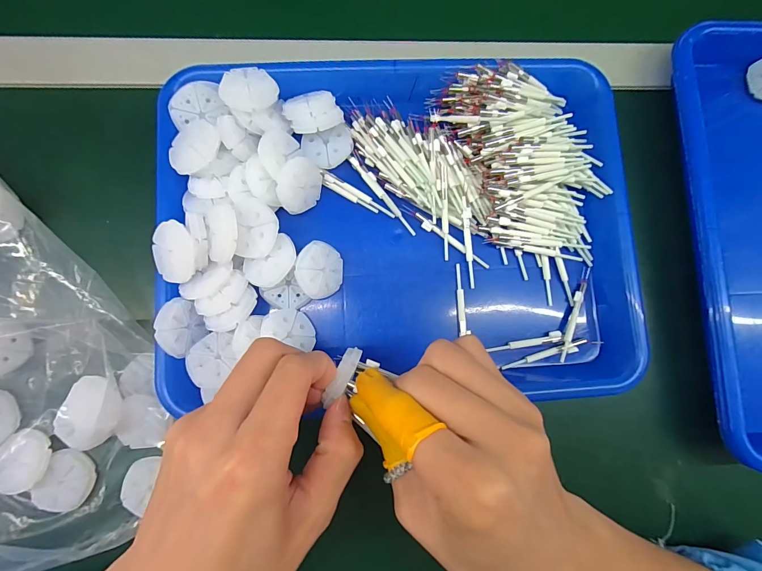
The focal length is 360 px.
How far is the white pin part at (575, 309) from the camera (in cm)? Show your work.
Opposite edges: (587, 267), (571, 353)
Actual size ≈ 6.5 cm
Size in pixels = √((587 - 571)² + (353 - 267)²) = 87 px
Distance = focal length · actual size / size in pixels = 360 · 6.5 / 87 = 26.9 cm
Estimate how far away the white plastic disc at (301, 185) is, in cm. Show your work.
Opposite edges: (298, 155), (298, 214)
Actual size ≈ 4.1 cm
Size in pixels = 214 - 155 = 59 px
Distance = focal length · actual size / size in pixels = 360 · 4.1 / 59 = 25.0 cm
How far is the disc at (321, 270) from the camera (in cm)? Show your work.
Opposite edges: (318, 240), (318, 299)
Actual size ≈ 4.1 cm
Size in pixels = 299 - 240 = 59 px
Distance = focal length · actual size / size in pixels = 360 · 4.1 / 59 = 25.0 cm
